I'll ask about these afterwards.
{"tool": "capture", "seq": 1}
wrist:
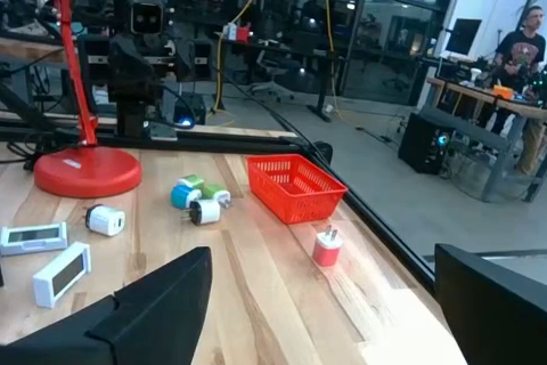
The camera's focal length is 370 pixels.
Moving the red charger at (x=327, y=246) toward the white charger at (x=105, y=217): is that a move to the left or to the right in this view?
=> left
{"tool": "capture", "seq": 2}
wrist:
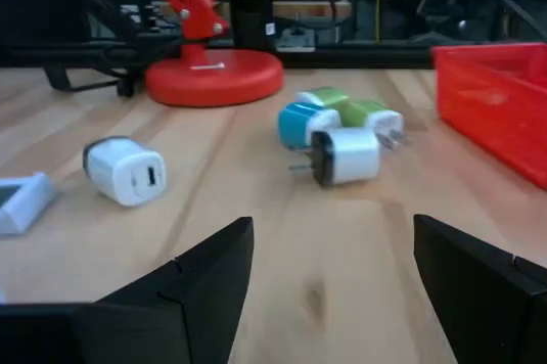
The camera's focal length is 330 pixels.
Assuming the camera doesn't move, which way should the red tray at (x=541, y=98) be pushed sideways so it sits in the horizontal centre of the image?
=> left
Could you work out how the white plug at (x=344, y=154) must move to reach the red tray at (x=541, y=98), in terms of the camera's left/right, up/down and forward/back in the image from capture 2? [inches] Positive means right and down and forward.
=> [+4.3, -1.2, -0.2]
